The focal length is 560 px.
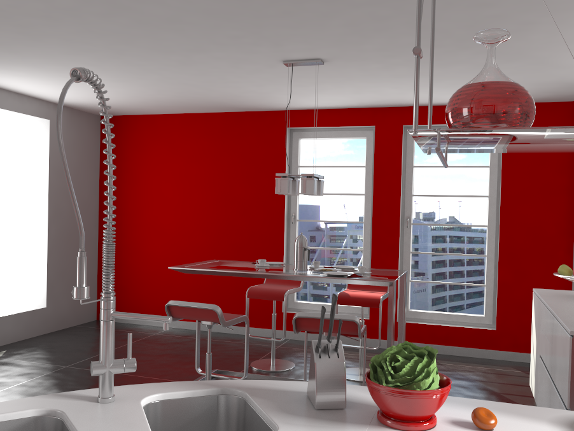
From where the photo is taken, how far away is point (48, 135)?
20.8 ft

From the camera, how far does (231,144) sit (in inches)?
262

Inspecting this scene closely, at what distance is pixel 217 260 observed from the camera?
4.93 meters

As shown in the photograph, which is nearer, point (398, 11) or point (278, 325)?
point (398, 11)

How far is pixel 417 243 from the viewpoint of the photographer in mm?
6090

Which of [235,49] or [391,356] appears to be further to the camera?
[235,49]

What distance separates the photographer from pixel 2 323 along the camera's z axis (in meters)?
5.77

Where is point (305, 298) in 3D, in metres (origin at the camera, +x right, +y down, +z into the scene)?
(0.22, 0.96, 6.48)

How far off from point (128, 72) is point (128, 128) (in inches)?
90.5

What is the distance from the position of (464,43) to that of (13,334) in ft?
16.9

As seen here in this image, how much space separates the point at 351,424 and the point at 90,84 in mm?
1139

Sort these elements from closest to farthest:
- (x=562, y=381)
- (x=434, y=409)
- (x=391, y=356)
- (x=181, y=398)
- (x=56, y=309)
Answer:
1. (x=434, y=409)
2. (x=391, y=356)
3. (x=181, y=398)
4. (x=562, y=381)
5. (x=56, y=309)

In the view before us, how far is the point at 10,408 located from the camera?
5.05ft

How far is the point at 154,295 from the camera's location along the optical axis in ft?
22.8

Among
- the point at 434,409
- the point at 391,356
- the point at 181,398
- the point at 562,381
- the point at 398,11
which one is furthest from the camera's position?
the point at 398,11

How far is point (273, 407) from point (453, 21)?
2675 millimetres

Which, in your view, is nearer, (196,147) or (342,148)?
(342,148)

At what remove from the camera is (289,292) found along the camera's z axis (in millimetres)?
5078

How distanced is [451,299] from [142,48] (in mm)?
3955

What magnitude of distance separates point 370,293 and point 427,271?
1.35m

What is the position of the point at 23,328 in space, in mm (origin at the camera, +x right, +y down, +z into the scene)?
(-2819, 1211, 6038)

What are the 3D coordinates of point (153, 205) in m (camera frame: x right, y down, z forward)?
(-1.64, -0.12, 6.96)

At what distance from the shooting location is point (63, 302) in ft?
21.8
